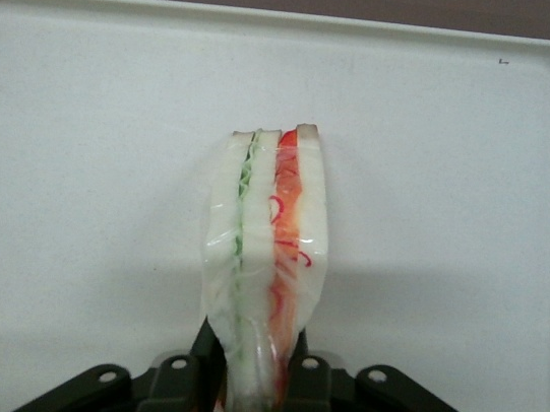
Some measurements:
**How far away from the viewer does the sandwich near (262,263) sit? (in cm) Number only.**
13.2

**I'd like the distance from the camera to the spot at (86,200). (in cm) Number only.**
20.8

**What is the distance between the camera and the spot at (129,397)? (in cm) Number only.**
11.0

